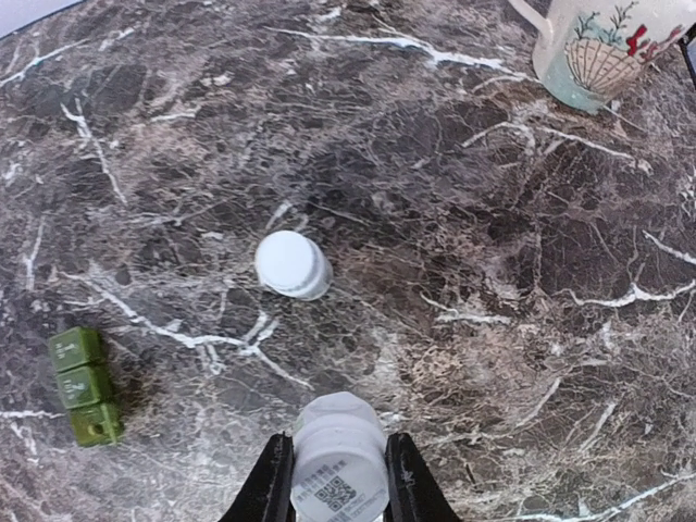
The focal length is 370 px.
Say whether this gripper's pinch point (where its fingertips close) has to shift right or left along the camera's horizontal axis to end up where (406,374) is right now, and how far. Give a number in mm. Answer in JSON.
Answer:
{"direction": "right", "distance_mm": 42}

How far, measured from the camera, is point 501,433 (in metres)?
0.206

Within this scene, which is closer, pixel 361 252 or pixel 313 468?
pixel 313 468

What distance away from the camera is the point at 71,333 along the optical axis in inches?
8.75

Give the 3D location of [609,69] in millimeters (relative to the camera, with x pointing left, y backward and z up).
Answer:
(-176, -174, 125)

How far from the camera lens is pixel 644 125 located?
0.225m

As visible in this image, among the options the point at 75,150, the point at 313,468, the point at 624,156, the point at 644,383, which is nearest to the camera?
the point at 313,468

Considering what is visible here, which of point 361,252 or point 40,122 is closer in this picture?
point 361,252

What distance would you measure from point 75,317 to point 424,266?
0.271 metres

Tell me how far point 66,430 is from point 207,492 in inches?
5.51

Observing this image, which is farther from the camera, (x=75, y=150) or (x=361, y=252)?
(x=75, y=150)

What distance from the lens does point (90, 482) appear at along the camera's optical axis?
0.227 m

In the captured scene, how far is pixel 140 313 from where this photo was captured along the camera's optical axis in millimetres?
243

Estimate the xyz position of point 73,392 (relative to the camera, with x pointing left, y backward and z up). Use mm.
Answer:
(194, -215, -95)

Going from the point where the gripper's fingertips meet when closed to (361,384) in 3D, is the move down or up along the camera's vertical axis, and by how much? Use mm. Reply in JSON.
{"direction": "down", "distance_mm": 23}

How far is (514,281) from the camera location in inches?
8.68

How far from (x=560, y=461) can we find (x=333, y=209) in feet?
0.764

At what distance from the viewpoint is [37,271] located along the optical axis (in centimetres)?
26.1

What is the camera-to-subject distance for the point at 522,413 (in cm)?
20.6

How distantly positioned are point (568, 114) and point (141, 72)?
14.37 inches

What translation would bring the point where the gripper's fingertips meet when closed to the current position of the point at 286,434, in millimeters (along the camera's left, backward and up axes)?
(33, -126, -58)

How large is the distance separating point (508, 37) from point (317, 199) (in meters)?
0.212

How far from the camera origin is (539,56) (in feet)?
0.733

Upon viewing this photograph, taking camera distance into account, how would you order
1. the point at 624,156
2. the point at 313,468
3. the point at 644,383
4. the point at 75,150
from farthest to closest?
the point at 75,150 > the point at 624,156 > the point at 644,383 > the point at 313,468

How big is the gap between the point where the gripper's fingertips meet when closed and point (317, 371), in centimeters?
13.3

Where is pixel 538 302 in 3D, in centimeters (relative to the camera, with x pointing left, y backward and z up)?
(-13.0, -21.6, -2.6)

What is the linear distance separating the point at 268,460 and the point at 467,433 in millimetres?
175
